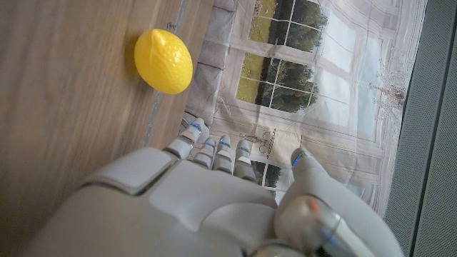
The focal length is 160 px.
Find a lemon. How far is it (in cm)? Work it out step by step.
Position in the image: (162, 56)
Endpoints: (144, 80), (183, 42)
Apparent size = √((183 − 144)² + (80 − 42)²) = 54 px
Physical size ≈ 5.5 cm
Depth = focal length × physical size ÷ apparent size = 160 × 5.5 ÷ 54 = 16.3 cm
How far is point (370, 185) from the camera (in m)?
0.580
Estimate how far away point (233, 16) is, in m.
0.529
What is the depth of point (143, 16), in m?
0.165
